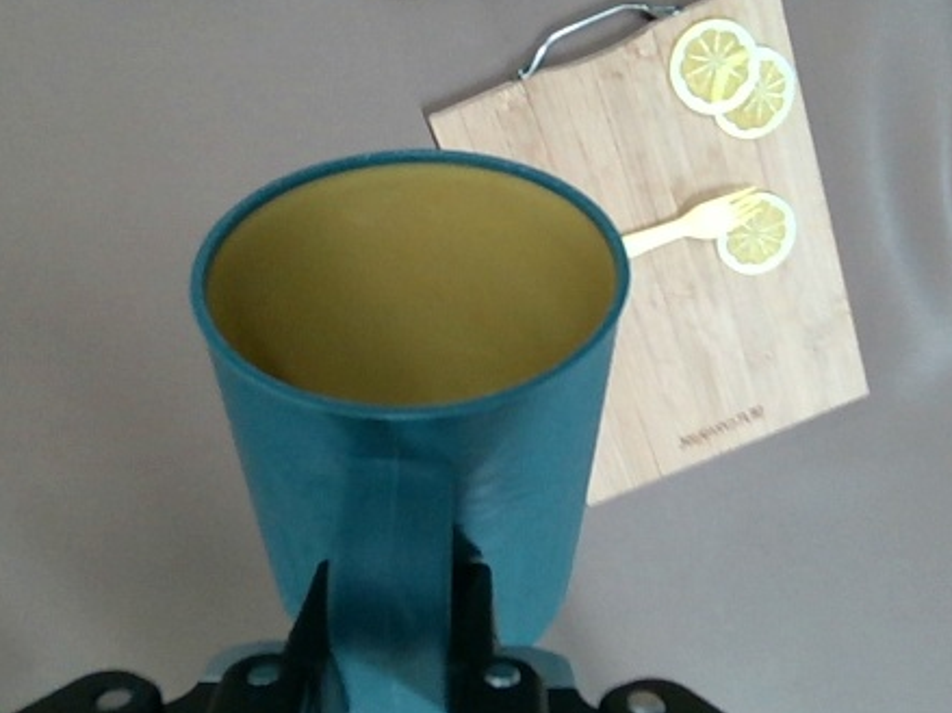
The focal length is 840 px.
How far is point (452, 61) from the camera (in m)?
0.545
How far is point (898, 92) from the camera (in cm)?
57.3
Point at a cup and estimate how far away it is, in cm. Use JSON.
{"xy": [408, 310], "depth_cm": 19.7}
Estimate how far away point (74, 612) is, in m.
0.669
